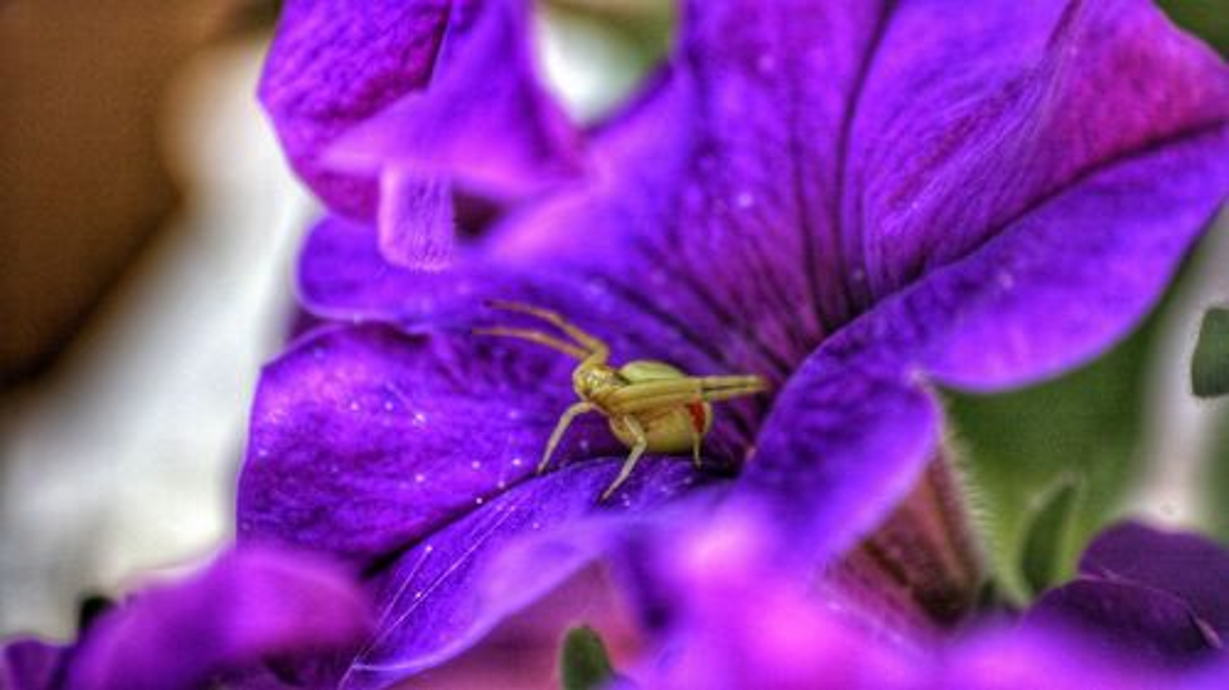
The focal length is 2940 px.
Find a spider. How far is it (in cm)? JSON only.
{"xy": [630, 394], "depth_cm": 19.5}
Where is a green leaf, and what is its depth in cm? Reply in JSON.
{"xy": [1050, 538], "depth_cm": 20.6}
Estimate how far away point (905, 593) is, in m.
0.199
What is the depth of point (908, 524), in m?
0.201
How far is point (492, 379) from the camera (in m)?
0.211
